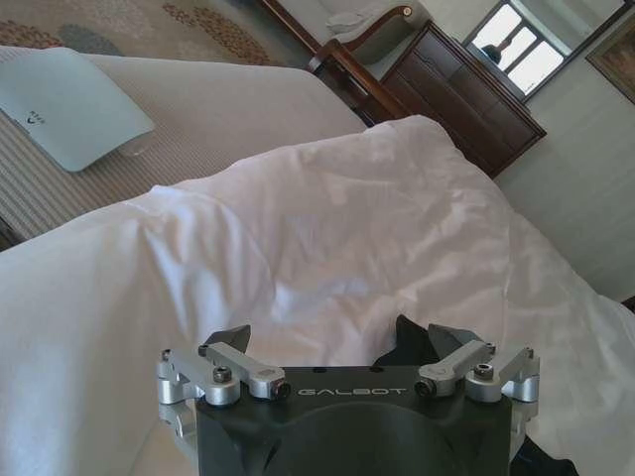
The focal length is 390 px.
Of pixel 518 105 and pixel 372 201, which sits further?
pixel 518 105

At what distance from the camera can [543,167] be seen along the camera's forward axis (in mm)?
3136

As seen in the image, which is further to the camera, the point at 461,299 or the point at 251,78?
the point at 251,78

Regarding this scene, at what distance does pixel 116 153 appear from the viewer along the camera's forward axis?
61.8 cm

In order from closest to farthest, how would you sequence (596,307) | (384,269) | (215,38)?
1. (384,269)
2. (596,307)
3. (215,38)

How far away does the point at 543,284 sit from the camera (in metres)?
1.050

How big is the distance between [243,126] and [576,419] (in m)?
0.891

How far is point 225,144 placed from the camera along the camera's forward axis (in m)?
0.839

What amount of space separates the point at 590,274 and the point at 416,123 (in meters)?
2.844

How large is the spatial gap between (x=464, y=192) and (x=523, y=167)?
2.435 meters

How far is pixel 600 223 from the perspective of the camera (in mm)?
3110

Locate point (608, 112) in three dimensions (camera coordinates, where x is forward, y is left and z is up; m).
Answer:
(2.854, -2.128, 0.964)

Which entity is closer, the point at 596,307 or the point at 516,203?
the point at 596,307

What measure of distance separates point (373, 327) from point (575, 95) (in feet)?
10.801

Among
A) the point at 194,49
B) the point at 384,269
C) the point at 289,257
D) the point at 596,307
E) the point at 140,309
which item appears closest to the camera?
the point at 140,309

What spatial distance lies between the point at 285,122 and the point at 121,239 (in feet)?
2.904

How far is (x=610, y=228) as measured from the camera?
309.4 centimetres

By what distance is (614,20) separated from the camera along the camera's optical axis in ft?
8.696

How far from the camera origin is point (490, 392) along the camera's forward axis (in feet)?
0.422

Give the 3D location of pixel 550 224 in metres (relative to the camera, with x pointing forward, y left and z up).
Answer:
(3.255, -1.933, 0.158)

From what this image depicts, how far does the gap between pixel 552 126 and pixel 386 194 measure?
9.720ft

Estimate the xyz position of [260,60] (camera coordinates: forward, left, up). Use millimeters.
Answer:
(2623, 395, 1230)

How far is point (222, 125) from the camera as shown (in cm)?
87.8
